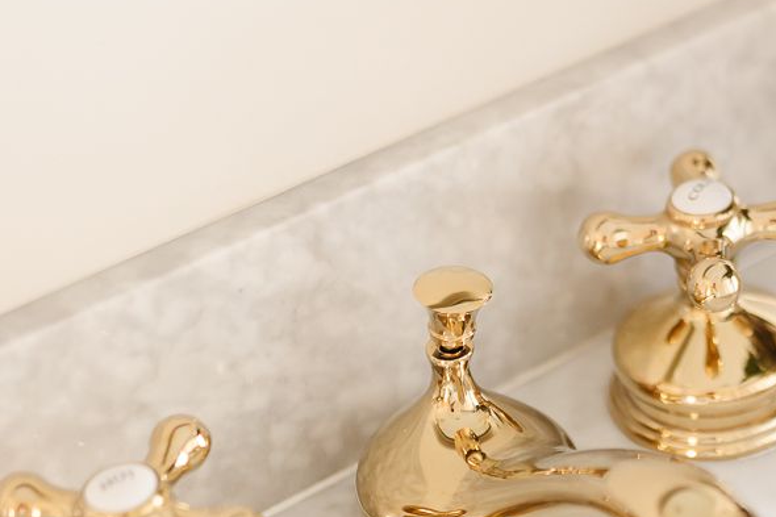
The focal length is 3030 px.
Operator: I want to know how far the cold water cross handle at pixel [708, 320] is from the gold cross handle at pixel [704, 232]. Use inches. Number only.
Robot: 1.6
Operator: How far are the point at [263, 257] and the faucet spout at pixel [547, 509] from each other, in inches? Number only.
Robot: 4.7
Operator: Say the depth of the cold water cross handle at pixel [708, 320]. Use inches. Number only.
Robot: 38.6
Operator: How far from the camera would you say the gold cross handle at pixel [704, 232] is, in inches? Number only.
Robot: 37.4
Operator: Is the point at [254, 20] further away from the camera than the point at [770, 94]?
Robot: No
Operator: Looking at this photo, what's the depth of the faucet spout at pixel [547, 509], in inches? Number only.
Robot: 34.8
